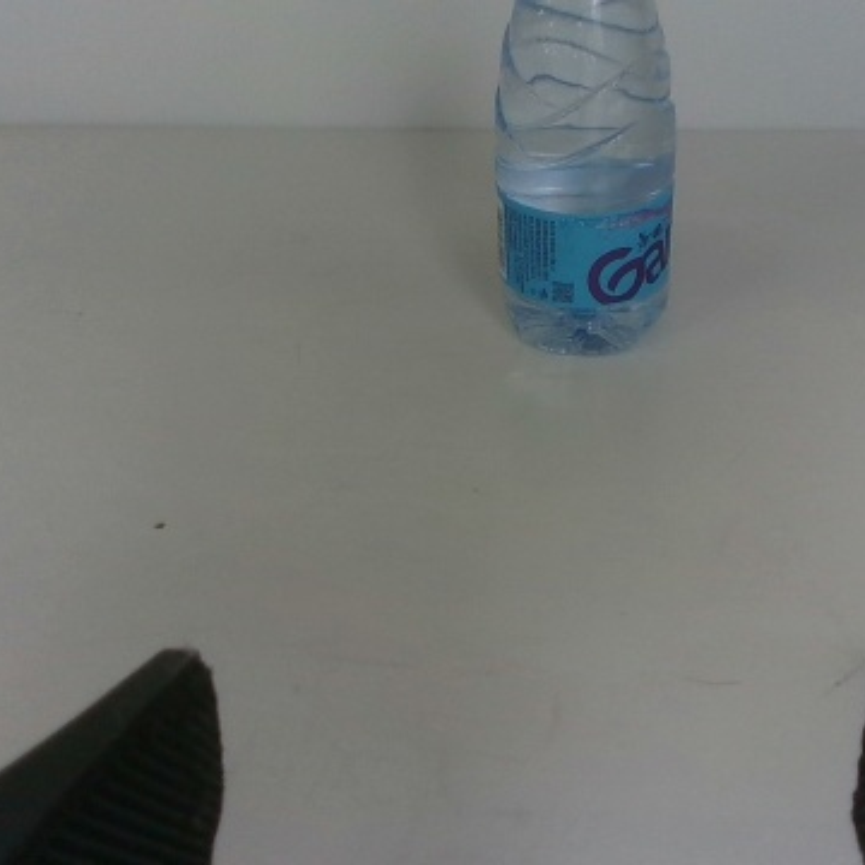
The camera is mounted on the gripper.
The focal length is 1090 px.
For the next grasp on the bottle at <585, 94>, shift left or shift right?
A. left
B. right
B
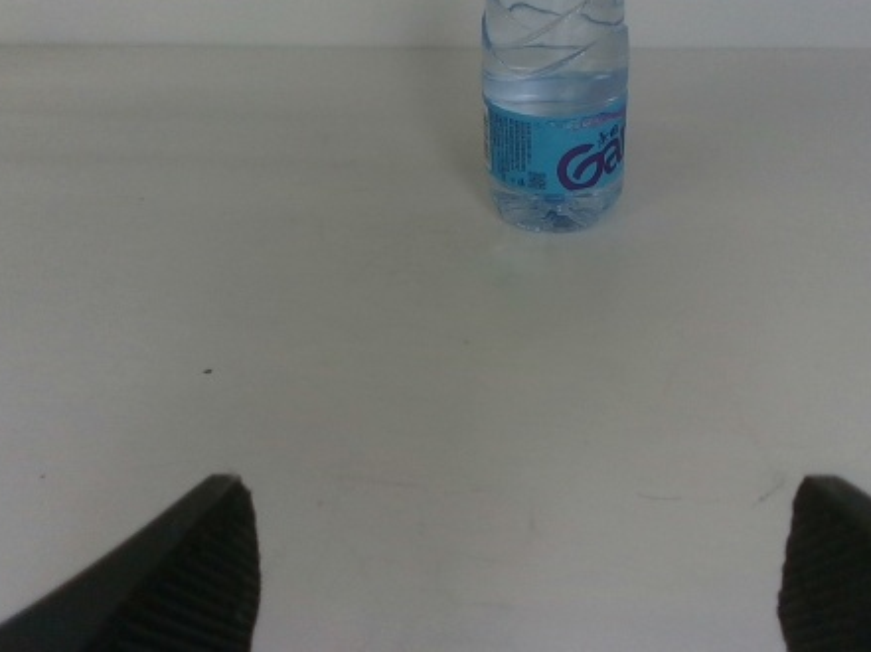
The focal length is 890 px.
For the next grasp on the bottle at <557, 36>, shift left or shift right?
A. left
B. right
B
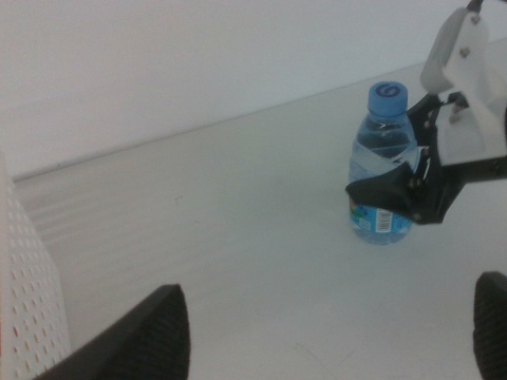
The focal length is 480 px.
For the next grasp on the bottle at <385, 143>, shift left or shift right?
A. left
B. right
B
